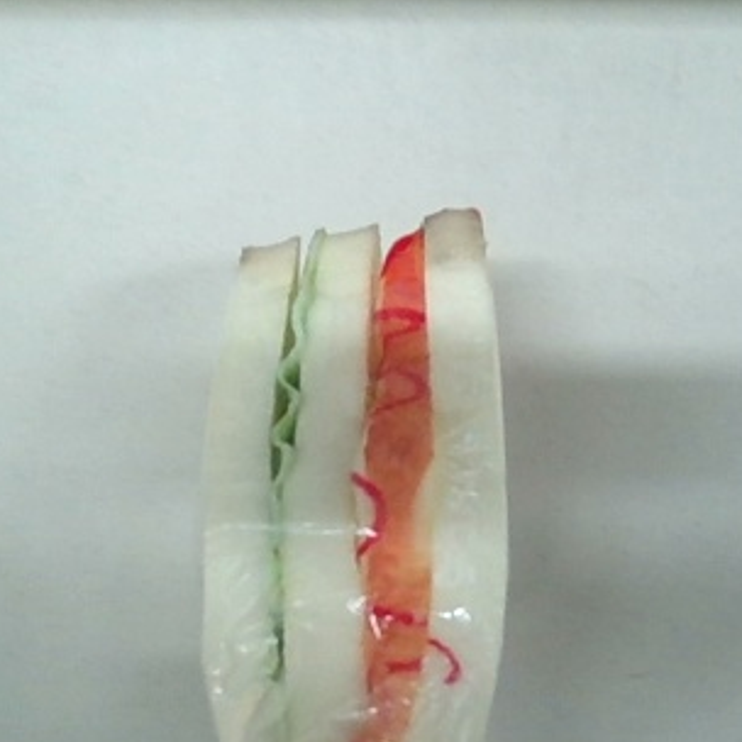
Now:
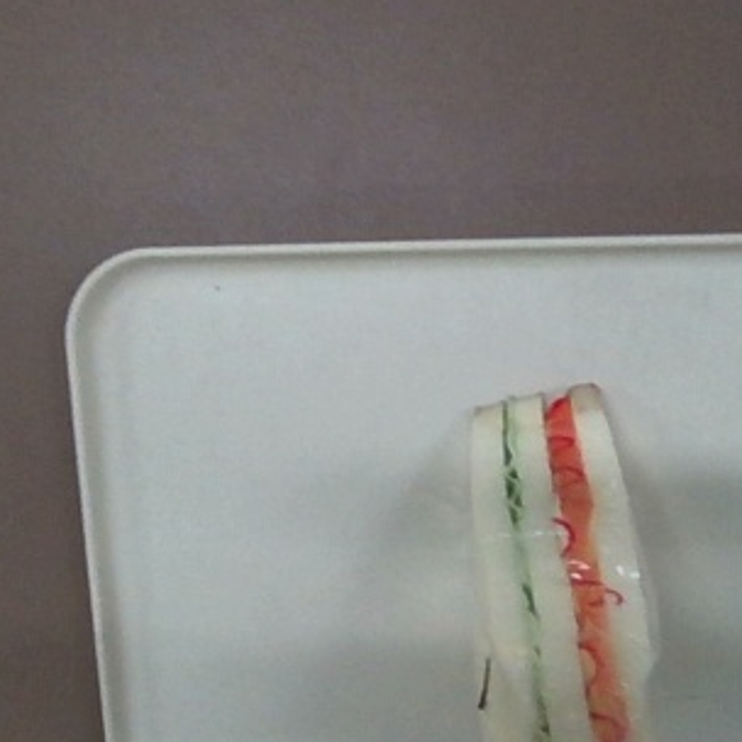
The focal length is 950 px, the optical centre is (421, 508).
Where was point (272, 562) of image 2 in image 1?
[15, 490]
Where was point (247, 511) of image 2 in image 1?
out of view
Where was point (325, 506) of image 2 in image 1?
[93, 403]
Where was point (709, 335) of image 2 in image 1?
[676, 140]
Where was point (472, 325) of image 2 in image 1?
[312, 115]
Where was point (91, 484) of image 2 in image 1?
out of view
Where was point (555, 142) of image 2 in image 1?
out of view
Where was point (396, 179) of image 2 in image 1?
out of view
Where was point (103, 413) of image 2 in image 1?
out of view
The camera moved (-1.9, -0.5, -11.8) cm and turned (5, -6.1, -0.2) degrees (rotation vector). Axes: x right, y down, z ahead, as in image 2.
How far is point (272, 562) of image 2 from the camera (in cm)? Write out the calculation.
In image 1: (15, 490)
Lens distortion: small
With the camera's turn undone = (15, 490) rotated by (-5, 6.1, 0.2) degrees = (129, 571)
Disparity in x = 129 - 272 = -143 px
Pixels from centre = 129 - 421 = -292 px
Depth = (focal length · move right - pixels from centre · move ahead) / disparity = (950 · (-1.9) - (-292) · (-11.8)) / (-143) = (-1805 - 3445.6) / (-143) = -5250.6 / (-143) = 36.7 cm
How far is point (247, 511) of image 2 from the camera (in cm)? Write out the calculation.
In image 1: out of view, so can't triangulate
Depth by eye ≈ 36.4 cm
